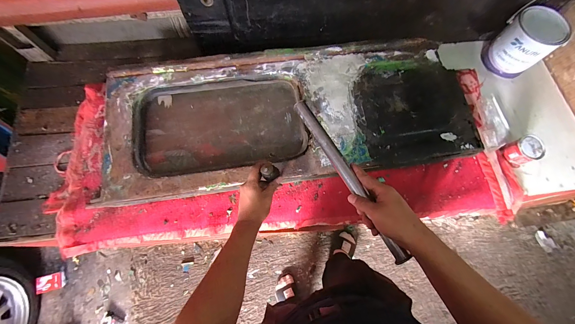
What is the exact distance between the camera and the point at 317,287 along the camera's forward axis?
1.220 metres

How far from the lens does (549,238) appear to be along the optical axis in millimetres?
1312

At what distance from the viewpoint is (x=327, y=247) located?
4.205 ft

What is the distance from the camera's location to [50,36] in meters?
0.774

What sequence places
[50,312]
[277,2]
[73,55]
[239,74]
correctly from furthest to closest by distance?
1. [50,312]
2. [73,55]
3. [239,74]
4. [277,2]

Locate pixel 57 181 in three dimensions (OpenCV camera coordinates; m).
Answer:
(-0.629, 0.054, 0.676)

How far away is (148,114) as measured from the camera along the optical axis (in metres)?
0.677

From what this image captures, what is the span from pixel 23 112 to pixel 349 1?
3.273 ft

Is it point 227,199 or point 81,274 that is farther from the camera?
point 81,274

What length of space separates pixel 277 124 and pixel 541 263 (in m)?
1.612

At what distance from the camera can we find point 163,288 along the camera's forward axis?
1178 mm

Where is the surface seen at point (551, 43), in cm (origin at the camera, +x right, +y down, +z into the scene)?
(74.1, -33.4, 69.2)

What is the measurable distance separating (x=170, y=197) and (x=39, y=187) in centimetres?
38.6

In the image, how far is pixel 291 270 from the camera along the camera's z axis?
1242 mm

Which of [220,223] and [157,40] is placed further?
[157,40]

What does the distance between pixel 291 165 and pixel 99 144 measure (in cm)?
54.5

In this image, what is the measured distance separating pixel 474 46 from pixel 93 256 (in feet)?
6.478

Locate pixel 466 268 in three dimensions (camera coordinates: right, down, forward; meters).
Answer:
(0.242, 0.144, 0.334)

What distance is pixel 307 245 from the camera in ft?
4.206

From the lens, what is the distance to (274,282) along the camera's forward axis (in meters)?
1.219

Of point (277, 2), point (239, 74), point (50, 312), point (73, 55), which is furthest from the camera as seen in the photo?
point (50, 312)

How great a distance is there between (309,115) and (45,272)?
1634 mm

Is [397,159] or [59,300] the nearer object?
[397,159]
